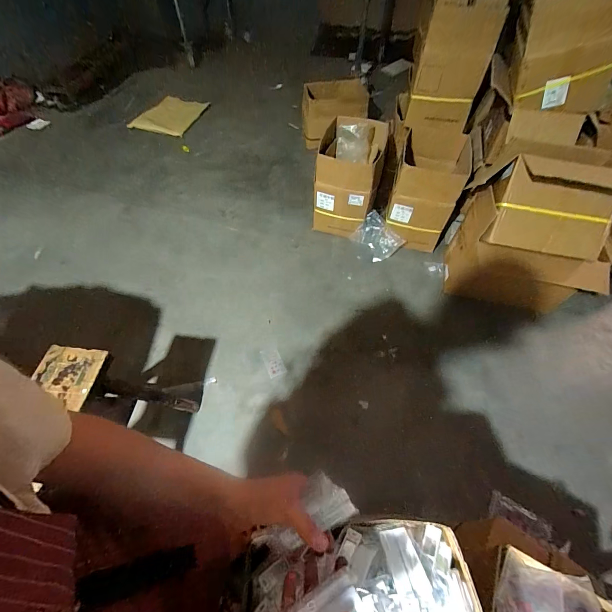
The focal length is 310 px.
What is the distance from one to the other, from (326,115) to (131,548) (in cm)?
241.6

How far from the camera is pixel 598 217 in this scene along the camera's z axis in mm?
1108

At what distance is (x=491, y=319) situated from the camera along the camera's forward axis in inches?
58.79

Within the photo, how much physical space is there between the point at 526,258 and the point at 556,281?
160 millimetres

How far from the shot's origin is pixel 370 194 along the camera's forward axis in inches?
61.19

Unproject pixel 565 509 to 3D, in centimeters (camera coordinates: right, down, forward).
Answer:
(87.9, 69.0, 105.3)

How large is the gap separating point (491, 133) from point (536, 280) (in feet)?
2.580

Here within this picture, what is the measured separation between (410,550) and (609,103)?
1.742m

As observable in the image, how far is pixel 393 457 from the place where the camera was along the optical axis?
1156mm

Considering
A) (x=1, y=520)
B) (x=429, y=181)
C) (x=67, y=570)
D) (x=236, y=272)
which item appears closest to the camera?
(x=1, y=520)

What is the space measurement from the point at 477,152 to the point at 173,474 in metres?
1.928

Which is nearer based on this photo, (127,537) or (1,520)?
(1,520)

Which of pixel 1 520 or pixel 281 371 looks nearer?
pixel 1 520

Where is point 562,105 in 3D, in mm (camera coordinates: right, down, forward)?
(996, -780, 1204)

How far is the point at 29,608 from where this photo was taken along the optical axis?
19.7 centimetres

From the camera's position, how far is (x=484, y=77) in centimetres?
143.4

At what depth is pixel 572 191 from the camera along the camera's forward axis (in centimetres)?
109.4

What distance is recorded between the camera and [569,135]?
1283mm

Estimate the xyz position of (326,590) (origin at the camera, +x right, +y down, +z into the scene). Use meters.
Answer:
(0.022, 0.313, 0.342)

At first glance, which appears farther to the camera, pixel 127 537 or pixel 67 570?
pixel 127 537

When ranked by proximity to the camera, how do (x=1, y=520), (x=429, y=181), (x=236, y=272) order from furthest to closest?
(x=236, y=272) → (x=429, y=181) → (x=1, y=520)

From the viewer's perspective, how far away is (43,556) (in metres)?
0.216

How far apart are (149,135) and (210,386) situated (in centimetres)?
195.0
